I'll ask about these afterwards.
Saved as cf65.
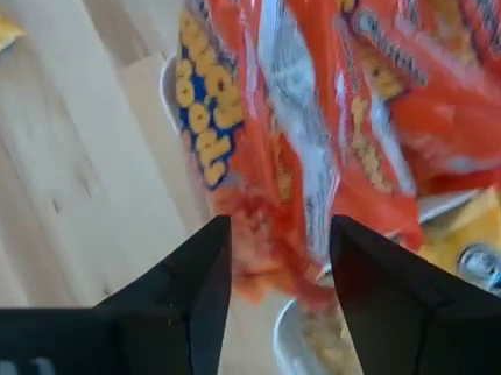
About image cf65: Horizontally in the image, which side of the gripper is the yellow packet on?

right

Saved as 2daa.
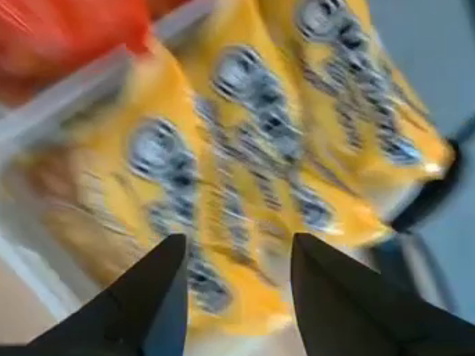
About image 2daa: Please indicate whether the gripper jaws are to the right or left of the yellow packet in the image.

left

